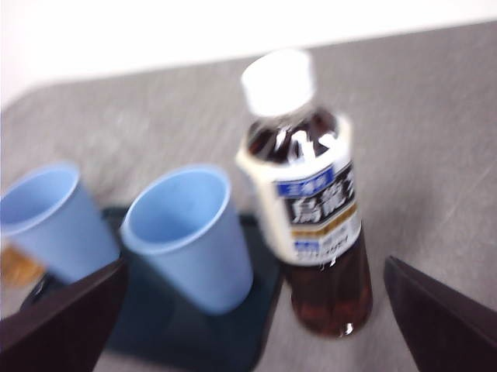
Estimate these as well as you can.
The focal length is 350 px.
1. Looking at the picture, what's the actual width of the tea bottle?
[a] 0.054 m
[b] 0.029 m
a
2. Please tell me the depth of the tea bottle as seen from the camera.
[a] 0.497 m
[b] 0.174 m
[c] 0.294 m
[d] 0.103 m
b
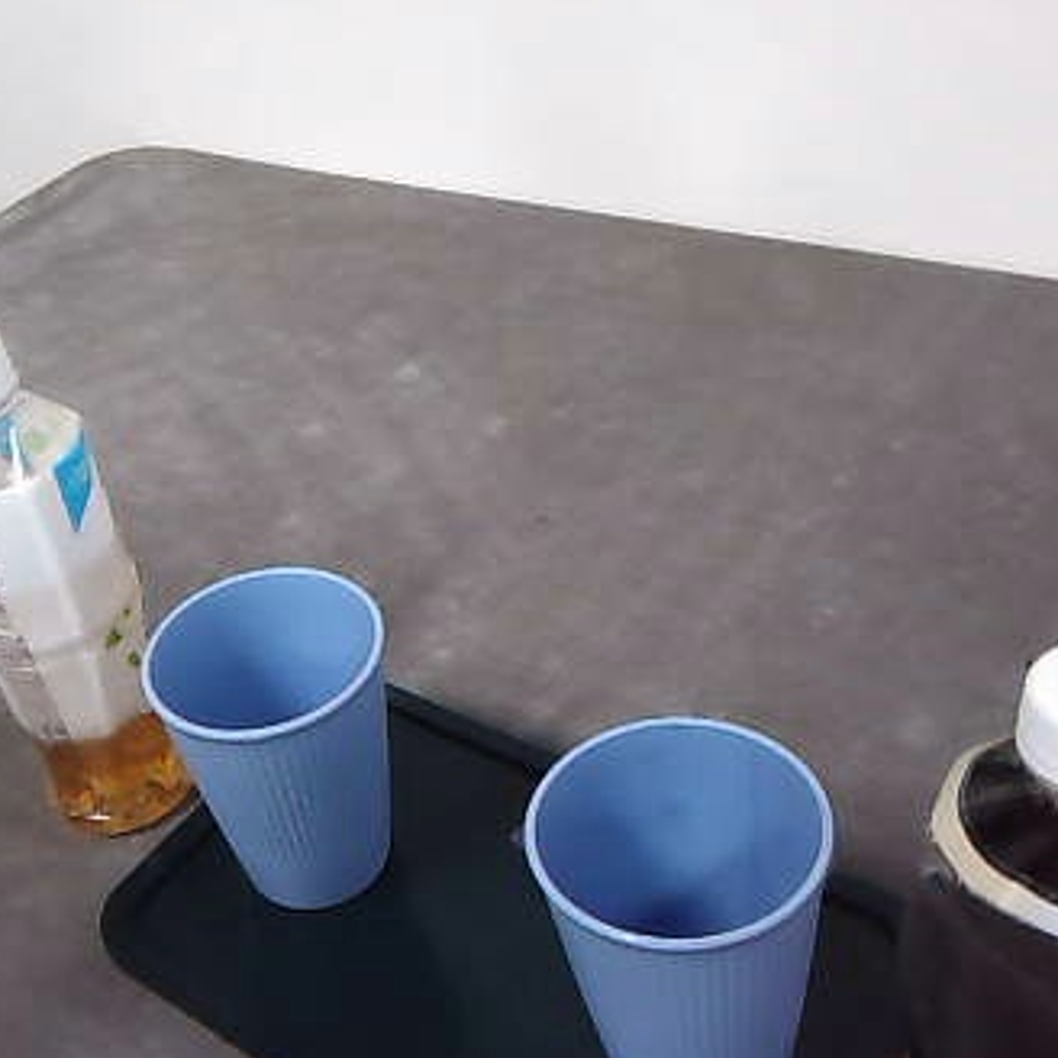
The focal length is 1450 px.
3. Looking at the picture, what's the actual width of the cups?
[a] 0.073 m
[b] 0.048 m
a
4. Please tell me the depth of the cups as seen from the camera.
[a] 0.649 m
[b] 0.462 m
b
